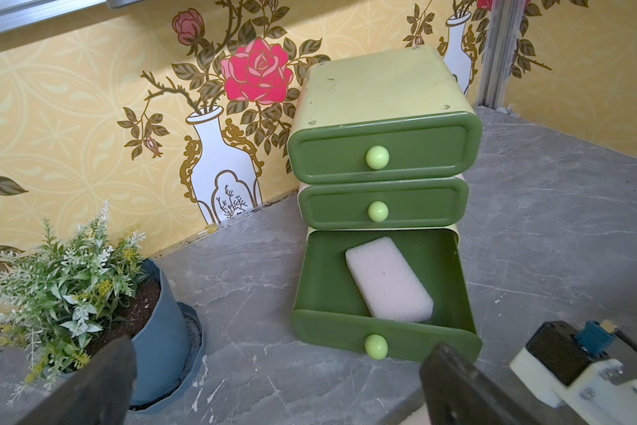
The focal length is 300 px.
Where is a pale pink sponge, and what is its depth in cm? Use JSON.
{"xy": [389, 281], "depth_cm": 34.5}
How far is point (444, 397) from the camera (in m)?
0.083
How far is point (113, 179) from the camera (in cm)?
51.0
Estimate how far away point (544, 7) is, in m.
0.590
